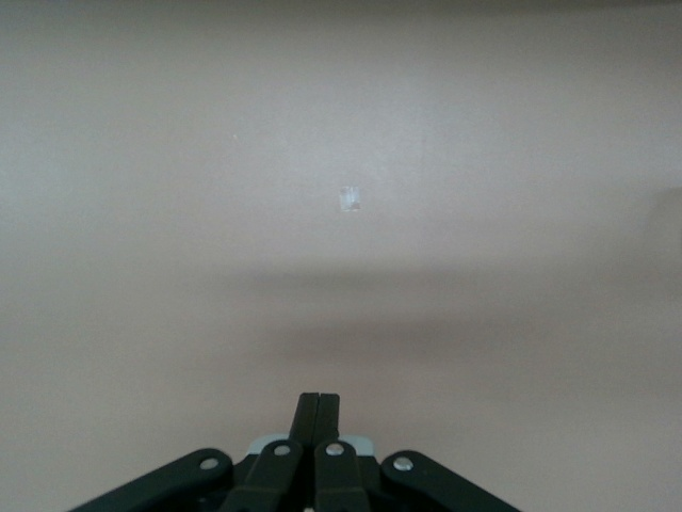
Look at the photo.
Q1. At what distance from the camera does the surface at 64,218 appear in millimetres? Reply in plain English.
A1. The depth is 531 mm.

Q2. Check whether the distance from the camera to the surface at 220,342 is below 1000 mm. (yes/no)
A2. yes

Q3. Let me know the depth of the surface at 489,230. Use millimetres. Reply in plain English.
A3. The surface at 489,230 sits about 514 mm away.

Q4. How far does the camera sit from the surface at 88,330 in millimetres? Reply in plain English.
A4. About 549 mm from the camera.

